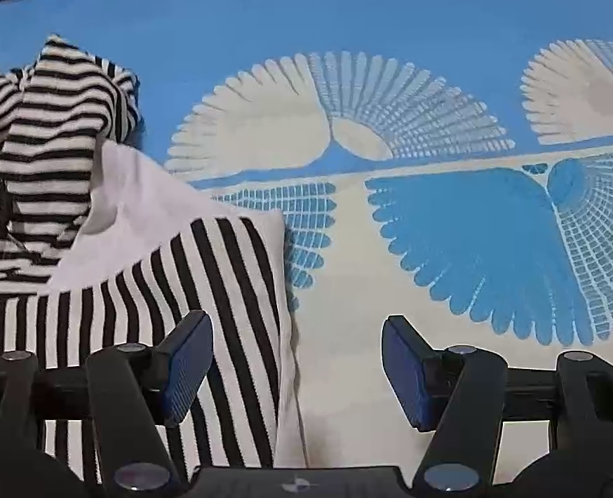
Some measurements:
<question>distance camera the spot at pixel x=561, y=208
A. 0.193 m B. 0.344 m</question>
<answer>B</answer>
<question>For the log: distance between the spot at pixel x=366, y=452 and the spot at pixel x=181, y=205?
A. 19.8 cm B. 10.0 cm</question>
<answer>A</answer>
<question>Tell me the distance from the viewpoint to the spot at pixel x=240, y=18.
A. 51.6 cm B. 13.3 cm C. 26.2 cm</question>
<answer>A</answer>
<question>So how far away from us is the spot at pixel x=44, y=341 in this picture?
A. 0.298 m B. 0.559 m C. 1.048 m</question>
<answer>A</answer>
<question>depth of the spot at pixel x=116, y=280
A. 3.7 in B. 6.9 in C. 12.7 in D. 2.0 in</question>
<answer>C</answer>
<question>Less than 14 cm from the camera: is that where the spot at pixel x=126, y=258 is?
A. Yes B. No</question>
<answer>B</answer>
